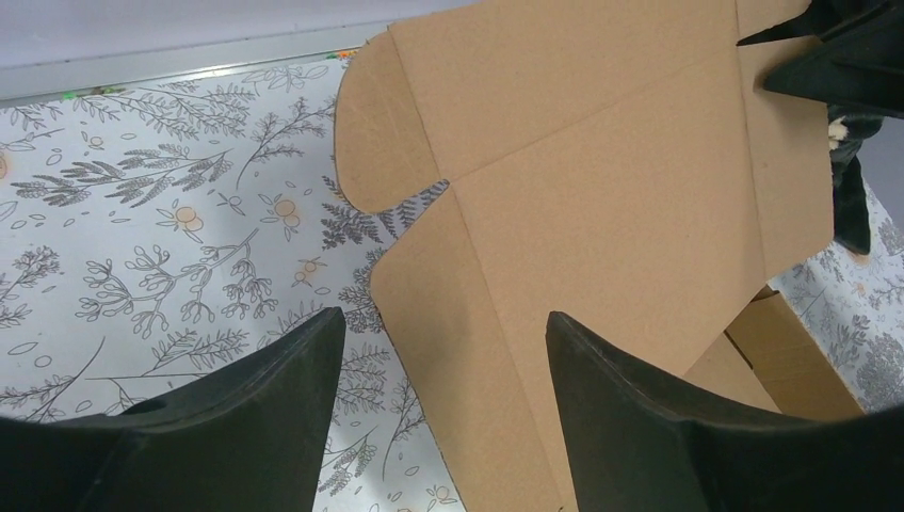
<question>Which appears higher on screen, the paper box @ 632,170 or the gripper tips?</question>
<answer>the paper box @ 632,170</answer>
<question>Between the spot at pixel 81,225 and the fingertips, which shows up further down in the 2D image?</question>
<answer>the fingertips</answer>
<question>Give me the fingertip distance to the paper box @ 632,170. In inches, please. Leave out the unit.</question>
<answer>6.1</answer>
